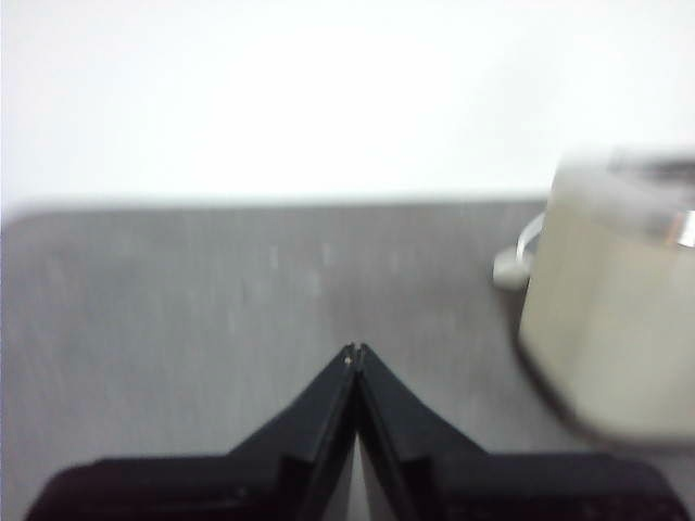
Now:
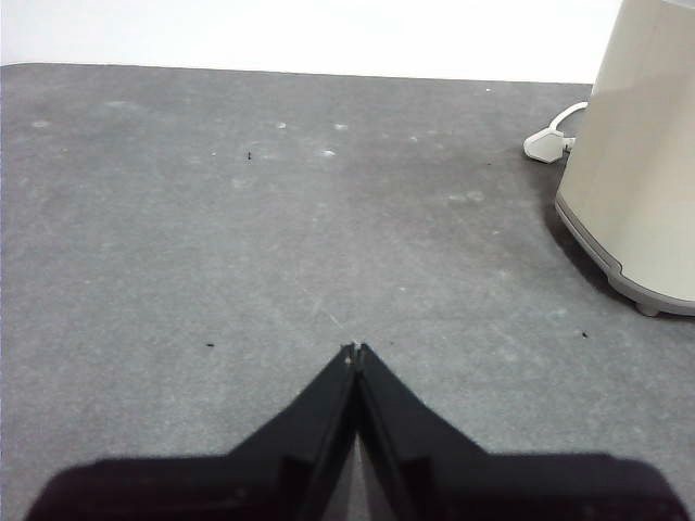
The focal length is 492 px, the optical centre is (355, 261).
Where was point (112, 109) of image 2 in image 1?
[121, 249]
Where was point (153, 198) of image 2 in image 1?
[156, 340]
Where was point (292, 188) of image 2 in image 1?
[282, 322]
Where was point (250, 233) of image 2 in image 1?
[243, 373]
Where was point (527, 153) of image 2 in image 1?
[495, 279]
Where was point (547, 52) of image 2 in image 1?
[512, 176]
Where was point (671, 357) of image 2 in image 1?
hidden
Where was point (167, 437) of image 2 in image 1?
out of view
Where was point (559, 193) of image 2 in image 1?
[522, 322]
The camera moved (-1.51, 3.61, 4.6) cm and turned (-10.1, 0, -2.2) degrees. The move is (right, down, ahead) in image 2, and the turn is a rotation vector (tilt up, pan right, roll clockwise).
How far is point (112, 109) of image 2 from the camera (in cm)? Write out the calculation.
In image 1: (121, 249)
Lens distortion: small
With the camera's turn undone = (121, 249) rotated by (10.1, 0, 2.2) degrees = (118, 152)
Disparity in y = 152 − 109 = 43 px
Pixels from centre = 152 − 261 = -109 px
Depth = (focal length × move down − pixels from centre × move ahead) ÷ disparity = (492 × 3.61 − (-109) × 4.6) ÷ 43 = (1776.12 − (-501.4)) ÷ 43 = 2277.52 ÷ 43 = 53.0 cm
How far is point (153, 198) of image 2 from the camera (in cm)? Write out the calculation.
In image 1: (156, 340)
Lens distortion: small
With the camera's turn undone = (156, 340) rotated by (10.1, 0, 2.2) degrees = (157, 245)
Disparity in y = 245 − 198 = 47 px
Pixels from centre = 245 − 261 = -16 px
Depth = (focal length × move down − pixels from centre × move ahead) ÷ disparity = (492 × 3.61 − (-16) × 4.6) ÷ 47 = (1776.12 − (-73.6)) ÷ 47 = 1849.72 ÷ 47 = 39.4 cm
